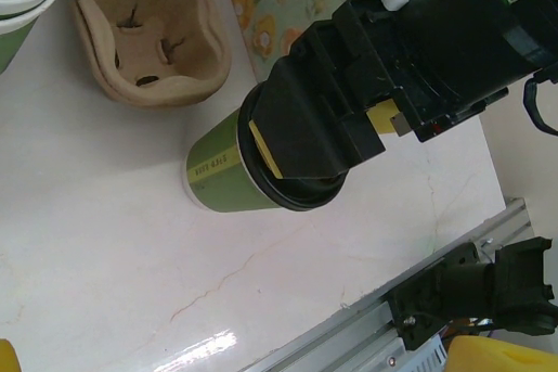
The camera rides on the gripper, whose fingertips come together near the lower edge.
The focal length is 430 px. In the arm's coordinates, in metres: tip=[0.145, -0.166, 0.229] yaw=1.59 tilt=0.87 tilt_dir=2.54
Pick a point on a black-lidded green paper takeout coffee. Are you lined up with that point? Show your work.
Black-lidded green paper takeout coffee: pixel (215, 166)
Going straight down, the gripper lands at: (36, 321)
Offset right in the image ≈ 0.092 m
Offset up in the image ≈ 0.099 m
Image right, in the arm's axes = (cos(yaw), sin(yaw)) = (cos(1.59), sin(1.59)) = (-0.019, 1.000)
Image up, in the arm's axes = (-sin(yaw), cos(yaw)) = (-1.000, -0.019)
Move = offset right · image right + offset up · image up = 0.092 · (-0.019, 1.000) + 0.099 · (-1.000, -0.019) = (-0.101, 0.090) m
New position = tip + move = (0.145, -0.166) + (-0.101, 0.090) = (0.044, -0.076) m
Length of the move = √((-0.101)² + 0.090²) = 0.135 m
Lined up (within 0.02 m)? 0.135 ≥ 0.02, so no
